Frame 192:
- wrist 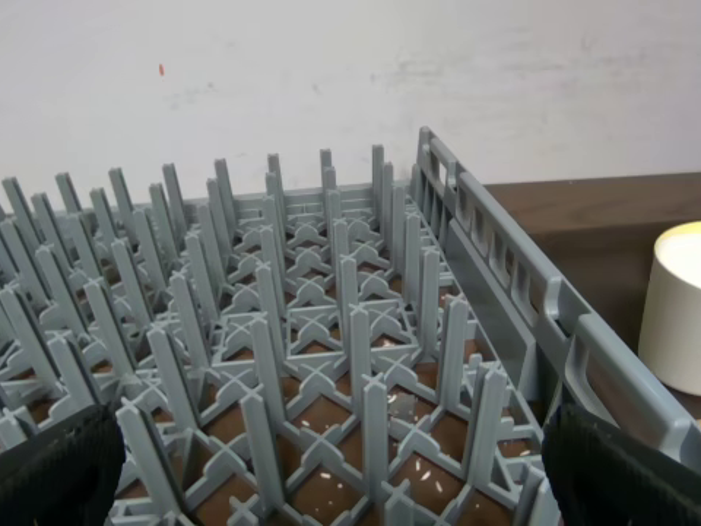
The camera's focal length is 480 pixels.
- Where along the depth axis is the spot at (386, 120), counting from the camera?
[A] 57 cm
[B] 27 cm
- A
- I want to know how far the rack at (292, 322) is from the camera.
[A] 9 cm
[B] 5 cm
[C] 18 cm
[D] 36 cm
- D
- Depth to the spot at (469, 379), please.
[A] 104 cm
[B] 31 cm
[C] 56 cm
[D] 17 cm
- B
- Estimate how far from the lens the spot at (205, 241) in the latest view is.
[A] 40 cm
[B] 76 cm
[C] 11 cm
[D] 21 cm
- A
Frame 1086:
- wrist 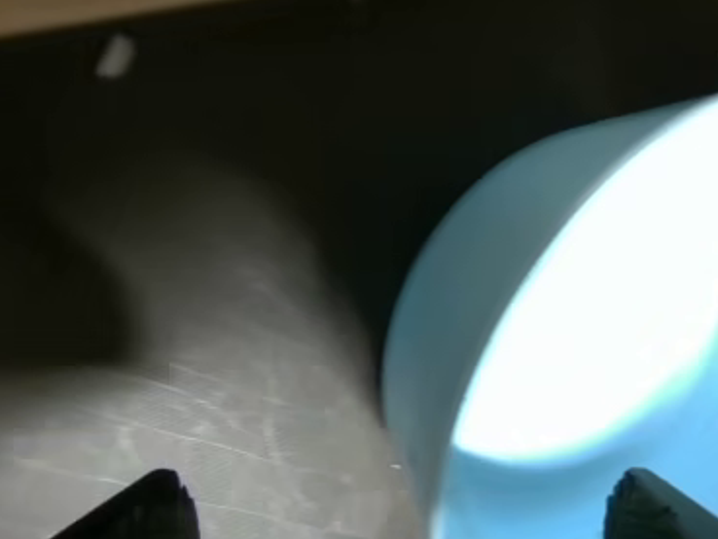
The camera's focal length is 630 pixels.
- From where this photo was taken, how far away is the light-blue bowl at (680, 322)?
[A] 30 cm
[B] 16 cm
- B
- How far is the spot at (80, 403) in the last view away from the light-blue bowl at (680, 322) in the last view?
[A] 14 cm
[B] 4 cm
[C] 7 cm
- A
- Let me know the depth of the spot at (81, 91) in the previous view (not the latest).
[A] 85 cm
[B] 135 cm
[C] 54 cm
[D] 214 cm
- C
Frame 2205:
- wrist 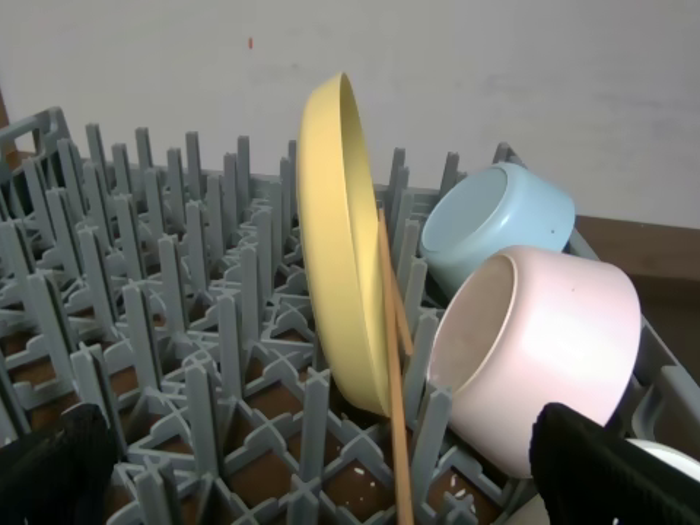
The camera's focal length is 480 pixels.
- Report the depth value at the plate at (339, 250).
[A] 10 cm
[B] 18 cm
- B
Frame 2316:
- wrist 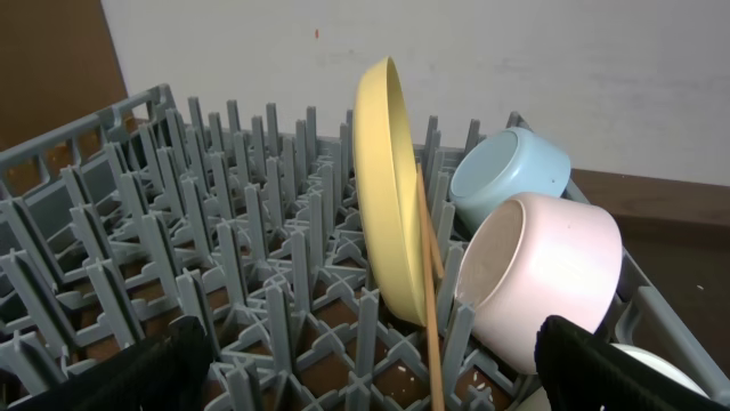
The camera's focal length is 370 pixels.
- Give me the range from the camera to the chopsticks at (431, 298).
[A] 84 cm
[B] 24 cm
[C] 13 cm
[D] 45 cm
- B
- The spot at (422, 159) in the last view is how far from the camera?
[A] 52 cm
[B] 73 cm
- A
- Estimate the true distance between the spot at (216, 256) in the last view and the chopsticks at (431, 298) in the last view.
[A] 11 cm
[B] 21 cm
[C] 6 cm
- B
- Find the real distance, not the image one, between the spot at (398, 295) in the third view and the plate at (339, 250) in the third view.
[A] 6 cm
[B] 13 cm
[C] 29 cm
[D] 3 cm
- B
